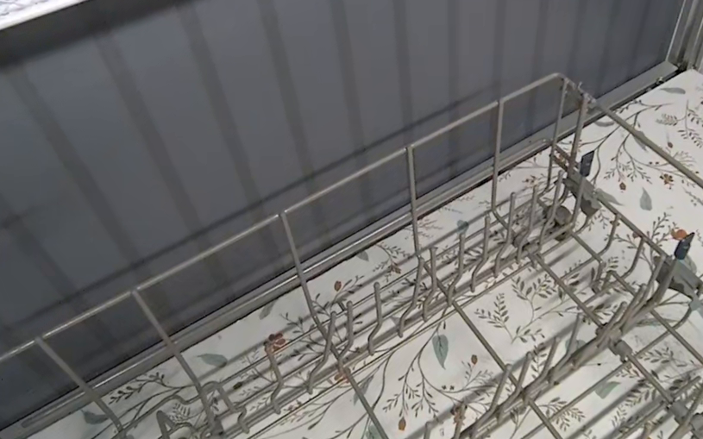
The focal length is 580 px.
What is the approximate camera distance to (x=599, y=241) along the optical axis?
1.863 ft

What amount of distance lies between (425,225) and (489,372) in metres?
0.173

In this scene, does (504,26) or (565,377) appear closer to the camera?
(565,377)

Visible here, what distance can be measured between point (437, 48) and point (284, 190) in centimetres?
19.2

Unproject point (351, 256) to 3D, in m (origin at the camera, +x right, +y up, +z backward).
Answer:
(0.003, -0.037, -0.603)

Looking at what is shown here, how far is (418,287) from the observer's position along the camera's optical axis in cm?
56.2

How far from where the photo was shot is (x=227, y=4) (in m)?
0.433

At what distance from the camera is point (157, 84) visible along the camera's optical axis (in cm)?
44.3

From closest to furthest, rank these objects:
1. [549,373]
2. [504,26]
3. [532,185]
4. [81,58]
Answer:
[81,58] → [549,373] → [504,26] → [532,185]

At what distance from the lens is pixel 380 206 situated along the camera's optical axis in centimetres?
64.1

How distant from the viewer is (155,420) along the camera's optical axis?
516mm

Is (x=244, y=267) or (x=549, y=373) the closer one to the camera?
(x=549, y=373)

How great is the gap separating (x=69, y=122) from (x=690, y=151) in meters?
0.610

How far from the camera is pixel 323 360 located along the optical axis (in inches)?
20.62

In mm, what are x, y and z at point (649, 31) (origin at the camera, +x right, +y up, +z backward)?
(376, 219, -704)

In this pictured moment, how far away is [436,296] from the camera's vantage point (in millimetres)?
553

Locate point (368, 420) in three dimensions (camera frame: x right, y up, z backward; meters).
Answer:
(0.017, -0.159, -0.485)

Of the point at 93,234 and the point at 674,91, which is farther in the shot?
the point at 674,91

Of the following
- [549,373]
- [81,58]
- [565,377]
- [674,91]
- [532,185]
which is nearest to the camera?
[81,58]

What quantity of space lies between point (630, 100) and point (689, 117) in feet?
0.259

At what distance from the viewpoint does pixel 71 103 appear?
42.1cm

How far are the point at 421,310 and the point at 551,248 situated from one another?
142mm

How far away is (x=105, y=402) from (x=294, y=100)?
30.2cm
